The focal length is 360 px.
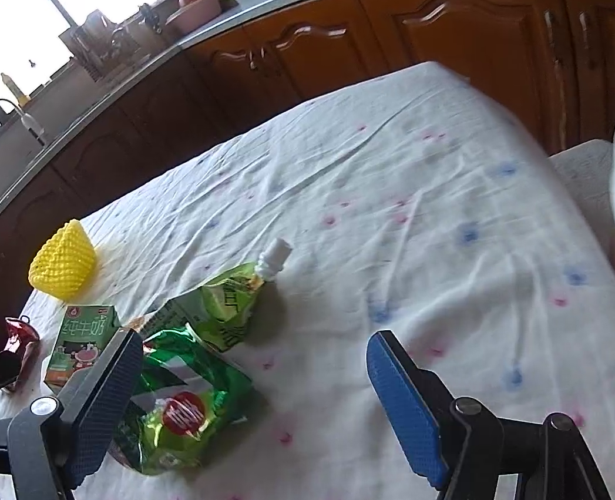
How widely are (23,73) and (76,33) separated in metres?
0.403

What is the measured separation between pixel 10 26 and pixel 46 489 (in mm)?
2243

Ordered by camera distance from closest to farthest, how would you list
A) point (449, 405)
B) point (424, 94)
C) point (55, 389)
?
point (449, 405), point (55, 389), point (424, 94)

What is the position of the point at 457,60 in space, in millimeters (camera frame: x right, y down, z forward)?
(333, -390, 647)

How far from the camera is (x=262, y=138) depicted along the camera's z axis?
0.429 m

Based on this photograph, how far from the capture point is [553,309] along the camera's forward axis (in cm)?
15.1

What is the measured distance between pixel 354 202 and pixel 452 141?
95mm

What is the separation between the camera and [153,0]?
60.56 inches

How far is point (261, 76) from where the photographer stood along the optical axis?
44.08 inches

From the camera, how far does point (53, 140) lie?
1314 mm

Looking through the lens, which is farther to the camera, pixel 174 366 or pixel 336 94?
pixel 336 94

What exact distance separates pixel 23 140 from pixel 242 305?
179.9cm

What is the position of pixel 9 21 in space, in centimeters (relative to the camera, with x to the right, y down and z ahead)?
(-154.5, -124.4, 113.9)

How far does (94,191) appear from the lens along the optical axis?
119.7 cm

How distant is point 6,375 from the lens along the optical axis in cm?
15.9

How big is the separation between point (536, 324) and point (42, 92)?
194.0 cm

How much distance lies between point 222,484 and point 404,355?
0.441 ft

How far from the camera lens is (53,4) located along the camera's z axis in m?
1.280

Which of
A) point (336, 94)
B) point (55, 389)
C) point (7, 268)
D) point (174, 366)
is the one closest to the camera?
point (174, 366)

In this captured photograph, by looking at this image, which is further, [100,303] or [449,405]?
[100,303]

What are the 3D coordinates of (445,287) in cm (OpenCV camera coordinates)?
(7.8, 2.1, 19.2)

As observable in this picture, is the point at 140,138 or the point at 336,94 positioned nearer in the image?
the point at 336,94

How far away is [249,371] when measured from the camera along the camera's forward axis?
21.1 cm
